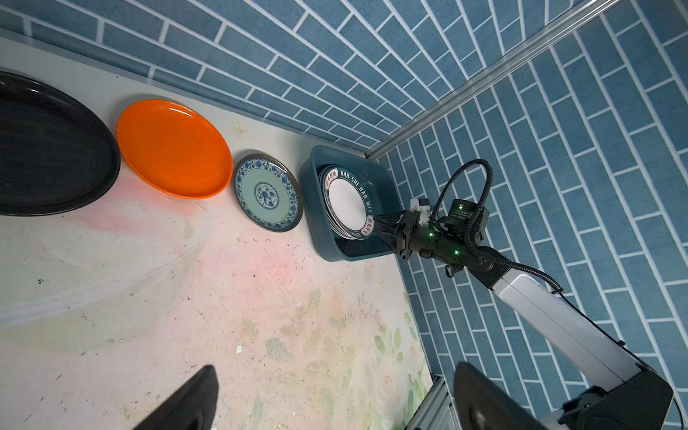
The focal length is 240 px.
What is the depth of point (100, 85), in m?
0.33
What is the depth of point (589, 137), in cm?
52.3
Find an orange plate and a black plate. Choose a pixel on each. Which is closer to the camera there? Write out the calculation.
Orange plate: pixel (173, 147), depth ≈ 36.7 cm
Black plate: pixel (58, 145), depth ≈ 27.3 cm
Depths: 27.3 < 36.7
Closer to the camera: black plate
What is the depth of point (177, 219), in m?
0.35
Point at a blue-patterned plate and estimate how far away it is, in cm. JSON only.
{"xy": [268, 194], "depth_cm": 47.2}
